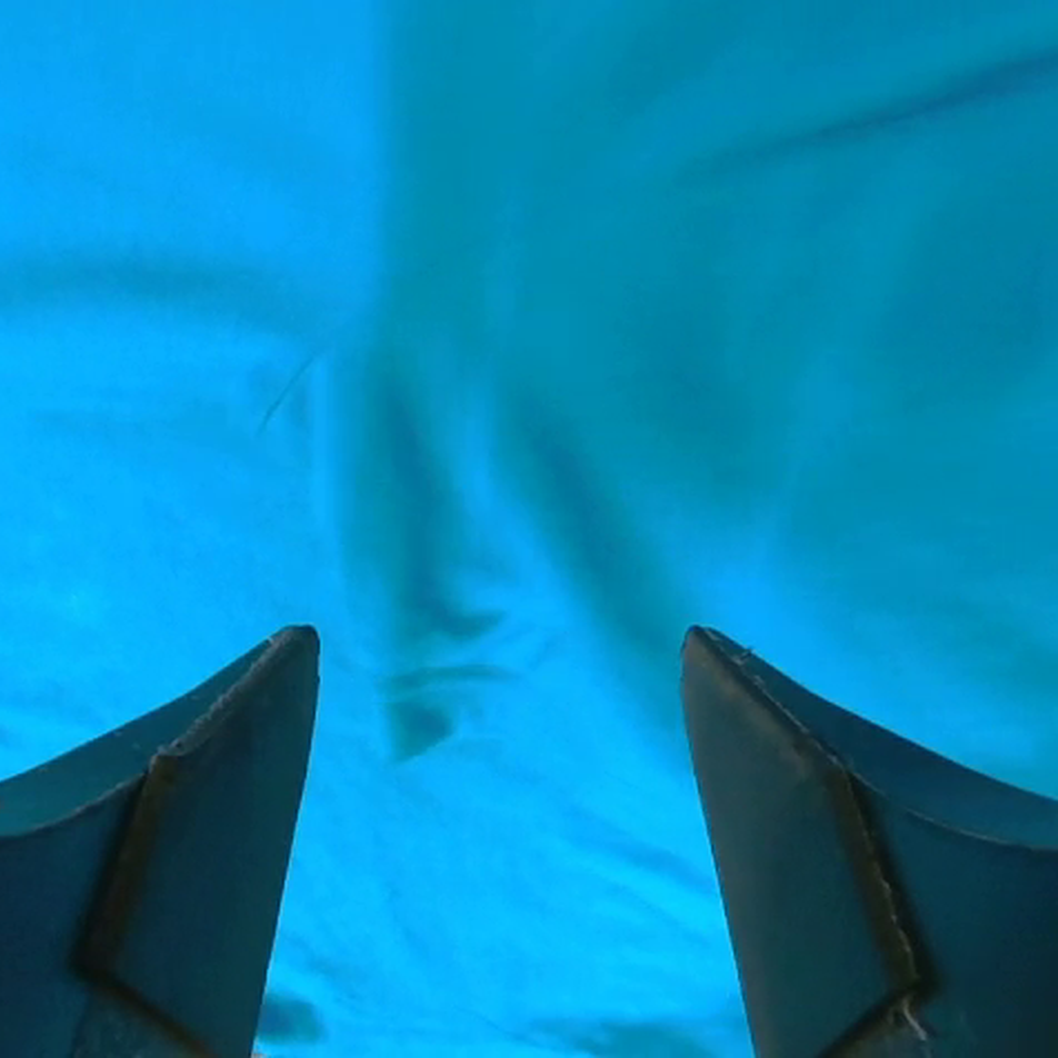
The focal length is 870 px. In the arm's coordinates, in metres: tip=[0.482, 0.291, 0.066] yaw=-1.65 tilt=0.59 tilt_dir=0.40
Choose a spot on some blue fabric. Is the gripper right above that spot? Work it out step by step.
Blue fabric: pixel (510, 336)
Going straight down, the gripper lands at: (560, 554)
Error right in the image ~ -0.011 m
Error up in the image ~ 0.046 m
Image right, in the arm's axes = (cos(yaw), sin(yaw)) = (cos(-1.65), sin(-1.65)) = (-0.079, -0.997)
Image up, in the arm's axes = (-sin(yaw), cos(yaw)) = (0.997, -0.079)
Move = error right * image right + error up * image up = -0.011 * (-0.079, -0.997) + 0.046 * (0.997, -0.079) = (0.047, 0.007) m
New position = tip + move = (0.482, 0.291) + (0.047, 0.007) = (0.529, 0.298) m
Distance to move = sqrt(0.047**2 + 0.007**2) = 0.048 m
Lined up (within 0.02 m)? 0.048 >= 0.02, so no
